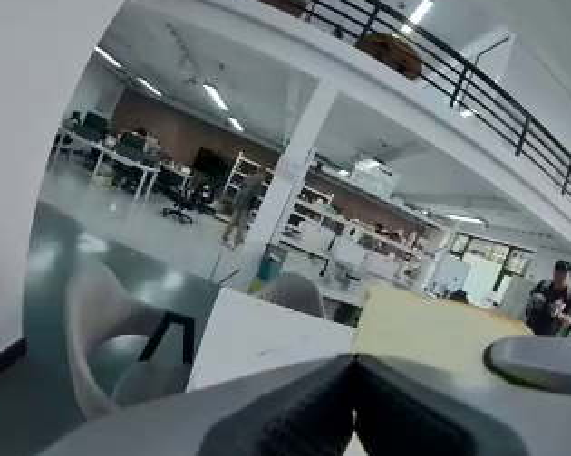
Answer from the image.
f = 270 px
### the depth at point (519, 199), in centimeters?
Around 276.2 centimeters.

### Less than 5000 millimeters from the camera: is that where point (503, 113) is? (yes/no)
Yes.

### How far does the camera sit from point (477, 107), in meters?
Around 2.970 meters.

